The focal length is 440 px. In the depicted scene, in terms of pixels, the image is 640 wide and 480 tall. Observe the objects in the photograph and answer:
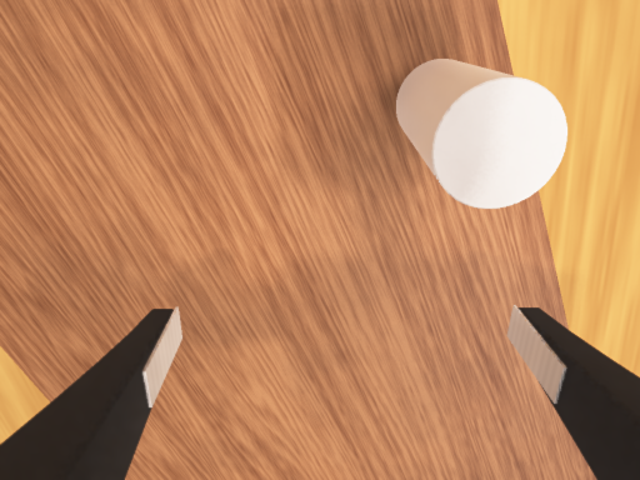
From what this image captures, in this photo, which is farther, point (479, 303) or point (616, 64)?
point (479, 303)

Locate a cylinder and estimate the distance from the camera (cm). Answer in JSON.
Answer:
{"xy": [483, 130], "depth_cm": 9.7}

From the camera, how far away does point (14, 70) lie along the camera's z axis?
154mm

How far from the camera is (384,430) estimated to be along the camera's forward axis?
22.4 cm

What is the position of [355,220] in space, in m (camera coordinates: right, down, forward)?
(0.014, -0.008, 0.175)

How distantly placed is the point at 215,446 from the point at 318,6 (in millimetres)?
211

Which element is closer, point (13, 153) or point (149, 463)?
point (13, 153)

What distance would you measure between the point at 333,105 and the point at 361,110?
0.01 metres

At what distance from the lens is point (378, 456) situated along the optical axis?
0.23m

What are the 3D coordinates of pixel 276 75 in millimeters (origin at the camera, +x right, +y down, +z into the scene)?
(-15, -56, 152)

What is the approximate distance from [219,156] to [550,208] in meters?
0.13

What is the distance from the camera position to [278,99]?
156 mm

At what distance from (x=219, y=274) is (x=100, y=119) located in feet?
0.24

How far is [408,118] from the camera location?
0.13m

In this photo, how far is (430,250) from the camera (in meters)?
0.18

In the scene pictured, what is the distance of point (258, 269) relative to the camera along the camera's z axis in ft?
0.61

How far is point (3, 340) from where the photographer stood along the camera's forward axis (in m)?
0.20

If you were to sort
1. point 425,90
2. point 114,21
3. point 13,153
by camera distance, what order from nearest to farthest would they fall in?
point 425,90
point 114,21
point 13,153
